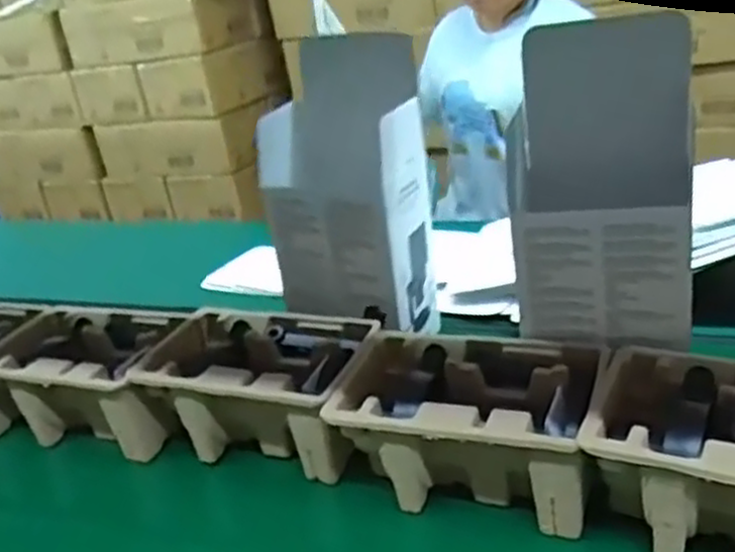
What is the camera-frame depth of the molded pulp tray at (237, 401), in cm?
79.1
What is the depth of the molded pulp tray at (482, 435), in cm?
67.9
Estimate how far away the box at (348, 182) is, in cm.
86.9
